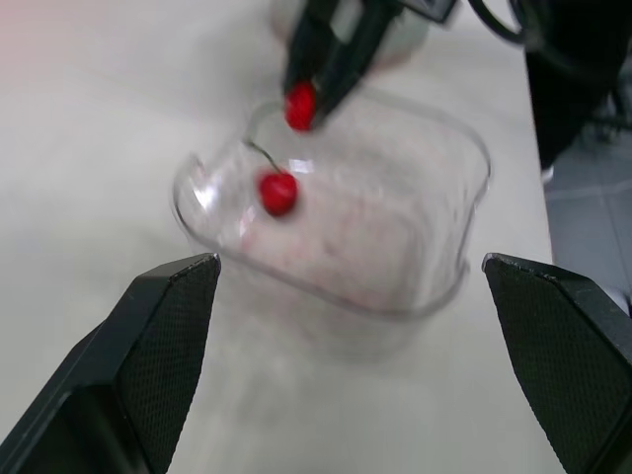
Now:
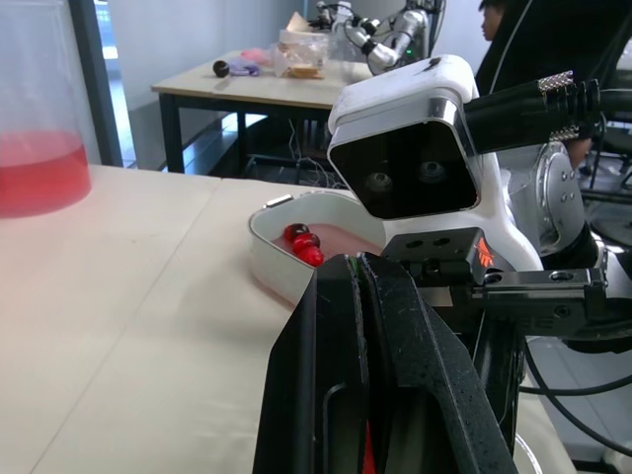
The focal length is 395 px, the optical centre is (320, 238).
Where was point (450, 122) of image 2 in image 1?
moved
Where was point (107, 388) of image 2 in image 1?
[119, 102]
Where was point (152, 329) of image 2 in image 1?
[165, 64]
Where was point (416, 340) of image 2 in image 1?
on the gripper
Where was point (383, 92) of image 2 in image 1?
out of view
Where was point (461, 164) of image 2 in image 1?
moved
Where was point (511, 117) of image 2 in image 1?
moved
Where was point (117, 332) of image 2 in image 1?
[132, 62]
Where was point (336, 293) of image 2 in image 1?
on the gripper
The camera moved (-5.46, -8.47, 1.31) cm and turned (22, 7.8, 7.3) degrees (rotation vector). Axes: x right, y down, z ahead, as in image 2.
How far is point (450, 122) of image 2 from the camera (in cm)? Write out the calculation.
Match in image 1: it moved, so can't triangulate
Depth ≈ 10.6 cm
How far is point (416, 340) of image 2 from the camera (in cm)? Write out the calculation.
Match in image 1: it moves with the camera, so can't triangulate
Depth ≈ 6.3 cm
